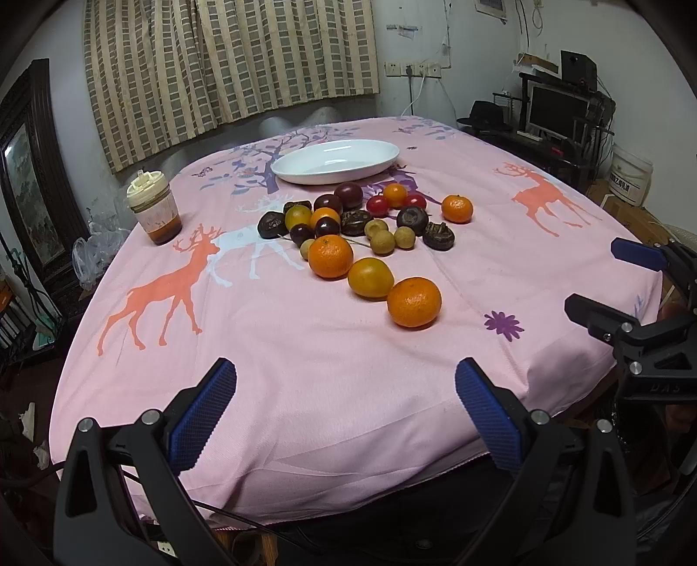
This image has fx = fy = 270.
**Question:** From where this photo was taken, how far away is the spot at pixel x=364, y=395 in metres? Just the number.
**Answer:** 0.164

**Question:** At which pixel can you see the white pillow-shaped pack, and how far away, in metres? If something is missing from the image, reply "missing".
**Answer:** missing

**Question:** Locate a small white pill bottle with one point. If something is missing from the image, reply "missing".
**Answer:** missing

**Question:** the spot at pixel x=396, y=125 further from lens than the spot at pixel x=387, y=167
**Answer:** Yep

**Question:** Do you have the lidded jar in sight?
**Answer:** Yep

**Question:** How far away from the viewer does the empty white oval dish sit in metres? Just the number. If something is missing from the image, reply "missing".
**Answer:** 0.534

